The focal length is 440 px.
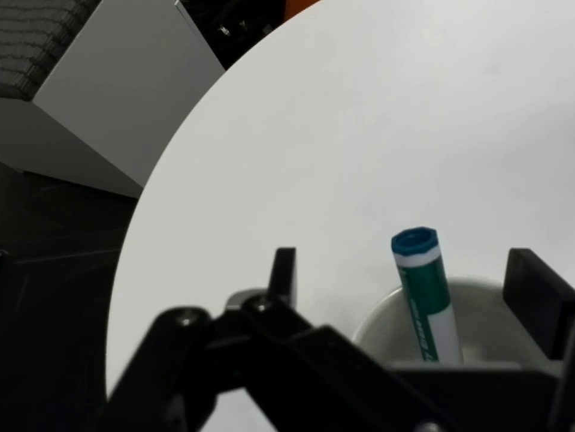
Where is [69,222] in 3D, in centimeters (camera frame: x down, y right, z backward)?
(2.2, -67.9, -143.1)

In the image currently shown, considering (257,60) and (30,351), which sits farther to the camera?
(30,351)

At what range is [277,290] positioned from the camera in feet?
0.421

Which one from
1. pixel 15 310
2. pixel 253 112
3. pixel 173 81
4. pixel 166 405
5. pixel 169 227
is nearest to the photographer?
pixel 166 405

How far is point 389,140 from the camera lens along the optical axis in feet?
1.129

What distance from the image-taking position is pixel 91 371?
2.161 ft

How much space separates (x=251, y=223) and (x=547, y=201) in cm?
21.4

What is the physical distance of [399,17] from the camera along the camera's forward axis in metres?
0.399

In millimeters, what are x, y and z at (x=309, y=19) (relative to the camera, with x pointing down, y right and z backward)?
(-196, 22, -439)

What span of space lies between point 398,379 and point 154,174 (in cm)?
37.1

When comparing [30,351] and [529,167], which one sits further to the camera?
[30,351]

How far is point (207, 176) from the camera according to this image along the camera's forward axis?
1.288 ft

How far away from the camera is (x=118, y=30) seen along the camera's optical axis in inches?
39.82

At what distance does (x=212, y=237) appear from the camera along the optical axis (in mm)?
361

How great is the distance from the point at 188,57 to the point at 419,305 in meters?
1.171

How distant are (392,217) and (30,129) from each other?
101.8 centimetres

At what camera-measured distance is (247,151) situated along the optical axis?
0.390 meters

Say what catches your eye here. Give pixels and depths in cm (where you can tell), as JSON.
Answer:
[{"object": "cup", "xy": [491, 308]}, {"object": "marker", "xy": [428, 293], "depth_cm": 17.2}]
